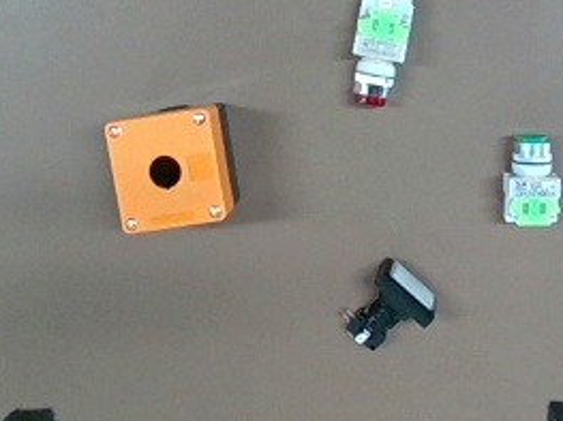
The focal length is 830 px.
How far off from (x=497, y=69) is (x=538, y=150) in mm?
67

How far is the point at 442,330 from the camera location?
63.4 cm

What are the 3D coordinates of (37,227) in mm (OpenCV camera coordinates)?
(-183, 11, 652)

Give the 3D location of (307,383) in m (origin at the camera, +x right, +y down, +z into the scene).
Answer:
(0.021, 0.131, 0.654)

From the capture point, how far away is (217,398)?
664 millimetres

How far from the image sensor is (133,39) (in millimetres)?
614

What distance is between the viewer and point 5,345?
67.4 cm

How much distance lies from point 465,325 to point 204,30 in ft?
0.968

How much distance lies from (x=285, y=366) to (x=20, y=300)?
0.209 metres

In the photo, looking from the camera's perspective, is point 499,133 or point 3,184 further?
point 3,184

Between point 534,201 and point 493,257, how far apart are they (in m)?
0.060

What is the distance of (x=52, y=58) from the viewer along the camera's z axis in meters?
0.624

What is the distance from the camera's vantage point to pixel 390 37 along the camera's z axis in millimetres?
568

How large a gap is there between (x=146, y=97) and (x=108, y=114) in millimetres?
32

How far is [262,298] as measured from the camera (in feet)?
2.112

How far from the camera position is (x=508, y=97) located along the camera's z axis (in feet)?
1.944

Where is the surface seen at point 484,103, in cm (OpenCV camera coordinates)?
(15.0, -7.9, 59.5)

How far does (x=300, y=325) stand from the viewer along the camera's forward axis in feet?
2.117

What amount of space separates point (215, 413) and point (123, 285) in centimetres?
12.2
